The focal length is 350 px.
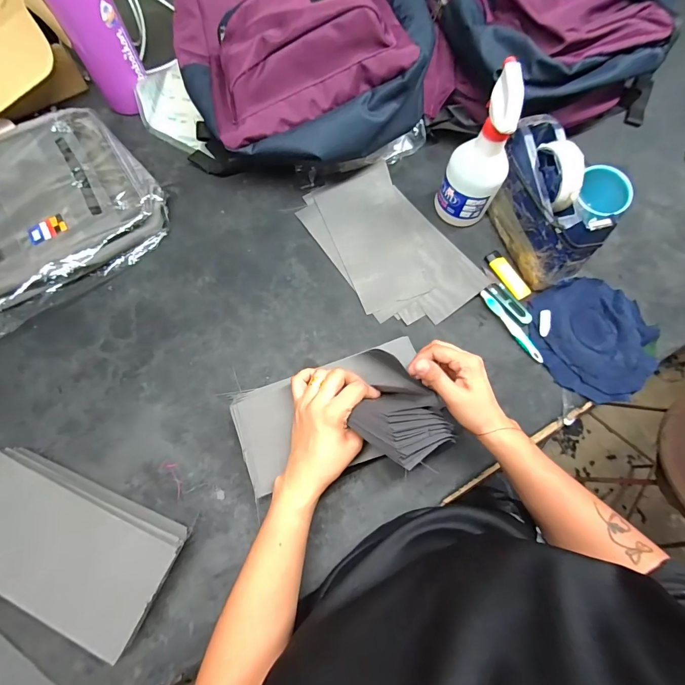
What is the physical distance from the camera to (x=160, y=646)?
0.365 metres

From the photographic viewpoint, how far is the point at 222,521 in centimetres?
40.3

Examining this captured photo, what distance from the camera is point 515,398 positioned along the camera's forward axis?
1.519 feet

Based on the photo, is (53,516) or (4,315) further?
(4,315)

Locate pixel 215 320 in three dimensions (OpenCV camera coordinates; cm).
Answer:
(-17.3, -3.0, 48.1)

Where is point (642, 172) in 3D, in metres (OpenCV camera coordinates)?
(0.511, -0.289, 0.602)

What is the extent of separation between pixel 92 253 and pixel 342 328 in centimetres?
34.5

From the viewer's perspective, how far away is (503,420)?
373mm

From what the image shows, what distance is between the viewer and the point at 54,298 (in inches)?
17.98

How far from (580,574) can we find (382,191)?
1.673 feet

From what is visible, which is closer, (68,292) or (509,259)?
(68,292)

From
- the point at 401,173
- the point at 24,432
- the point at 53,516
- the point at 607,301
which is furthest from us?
the point at 401,173

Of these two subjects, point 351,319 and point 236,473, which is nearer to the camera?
point 236,473

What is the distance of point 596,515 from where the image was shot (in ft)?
1.075

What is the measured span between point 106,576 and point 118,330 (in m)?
0.286

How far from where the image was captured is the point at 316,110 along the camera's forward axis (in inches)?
18.56

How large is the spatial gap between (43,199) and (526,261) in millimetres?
676

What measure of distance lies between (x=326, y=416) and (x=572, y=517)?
247 millimetres

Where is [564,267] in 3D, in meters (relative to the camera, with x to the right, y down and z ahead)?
(0.295, -0.099, 0.471)

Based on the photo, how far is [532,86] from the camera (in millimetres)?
498

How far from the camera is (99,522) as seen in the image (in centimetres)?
35.9

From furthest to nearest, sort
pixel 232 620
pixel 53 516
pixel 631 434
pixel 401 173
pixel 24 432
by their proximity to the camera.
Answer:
pixel 631 434, pixel 401 173, pixel 24 432, pixel 53 516, pixel 232 620

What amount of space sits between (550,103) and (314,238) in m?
0.392
